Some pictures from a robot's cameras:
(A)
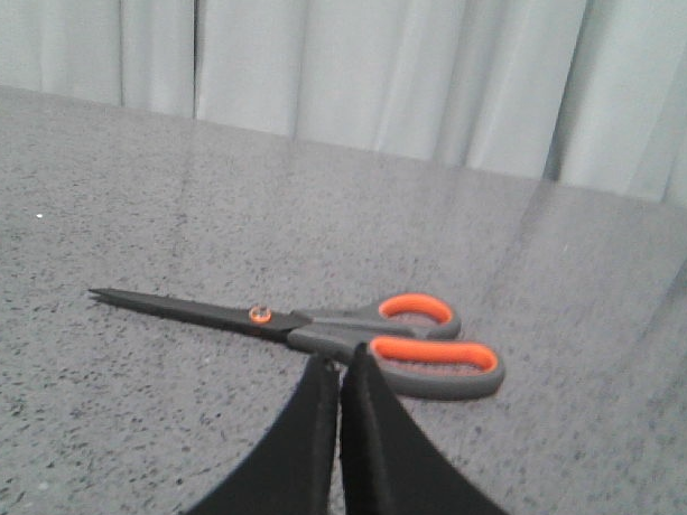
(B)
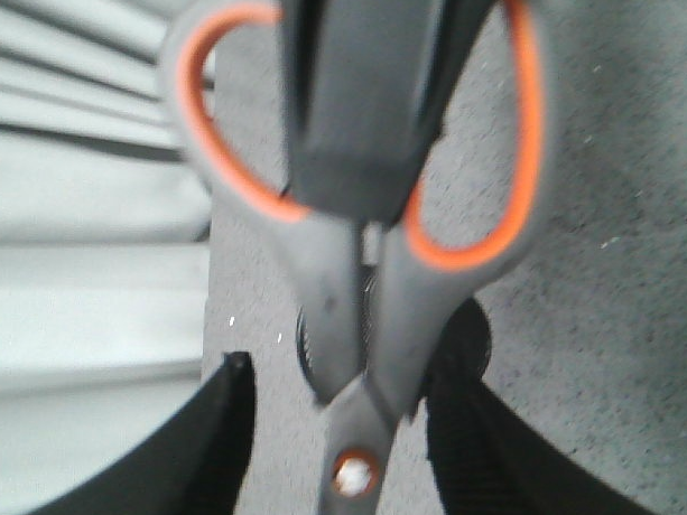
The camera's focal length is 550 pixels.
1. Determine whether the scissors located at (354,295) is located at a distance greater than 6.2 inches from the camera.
No.
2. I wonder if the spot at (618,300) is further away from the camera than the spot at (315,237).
Yes.
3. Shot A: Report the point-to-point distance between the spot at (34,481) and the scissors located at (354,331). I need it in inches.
Roughly 5.5 inches.
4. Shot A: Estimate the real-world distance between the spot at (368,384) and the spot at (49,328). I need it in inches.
Roughly 7.6 inches.
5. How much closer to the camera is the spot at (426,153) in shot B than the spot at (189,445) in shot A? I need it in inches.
4.3 inches.
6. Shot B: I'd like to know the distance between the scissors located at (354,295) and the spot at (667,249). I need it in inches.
Roughly 10.3 inches.
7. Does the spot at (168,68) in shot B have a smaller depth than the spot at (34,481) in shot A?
Yes.
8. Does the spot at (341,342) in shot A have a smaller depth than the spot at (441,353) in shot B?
No.
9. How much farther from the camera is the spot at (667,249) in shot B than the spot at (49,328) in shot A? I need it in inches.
2.4 inches.
